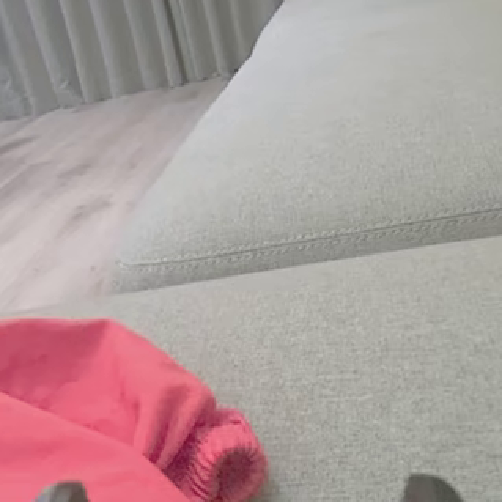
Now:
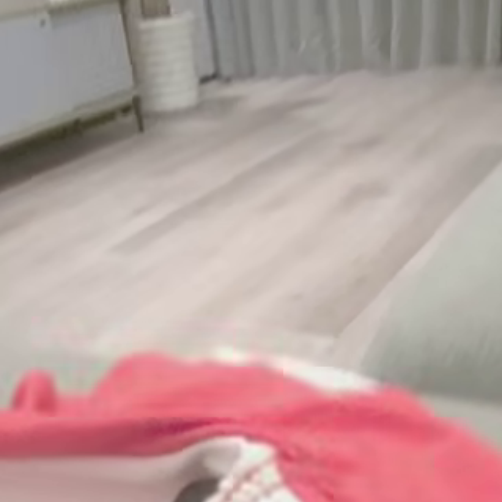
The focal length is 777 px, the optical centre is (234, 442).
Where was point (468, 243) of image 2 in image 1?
[159, 193]
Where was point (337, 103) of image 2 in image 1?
[42, 140]
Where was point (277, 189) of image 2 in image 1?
[3, 224]
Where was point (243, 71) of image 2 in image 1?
out of view
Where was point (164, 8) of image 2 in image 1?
out of view
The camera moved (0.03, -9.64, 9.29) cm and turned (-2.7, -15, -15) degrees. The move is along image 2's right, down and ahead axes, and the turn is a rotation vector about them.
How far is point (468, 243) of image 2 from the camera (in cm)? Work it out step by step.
Same point in image 1: (159, 193)
Lens distortion: small
With the camera's turn undone = (159, 193) rotated by (2.7, 15, 15) degrees = (437, 162)
Shift in y = 162 - 243 = -81 px
Pixels from centre = 162 - 442 = -280 px
Depth = (focal length · move down - pixels from centre · move ahead) / shift = (777 · (-9.64) - (-280) · 9.29) / (-81) = (-7490.28 - (-2601.2)) / (-81) = -4889.08 / (-81) = 60.4 cm
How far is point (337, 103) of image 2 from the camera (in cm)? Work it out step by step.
Same point in image 1: (42, 140)
Lens distortion: small
With the camera's turn undone = (42, 140) rotated by (2.7, 15, 15) degrees = (334, 89)
Shift in y = 89 - 103 = -14 px
Pixels from centre = 89 - 442 = -353 px
Depth = (focal length · move down - pixels from centre · move ahead) / shift = (777 · (-9.64) - (-353) · 9.29) / (-14) = (-7490.28 - (-3279.37)) / (-14) = -4210.91 / (-14) = 300.8 cm
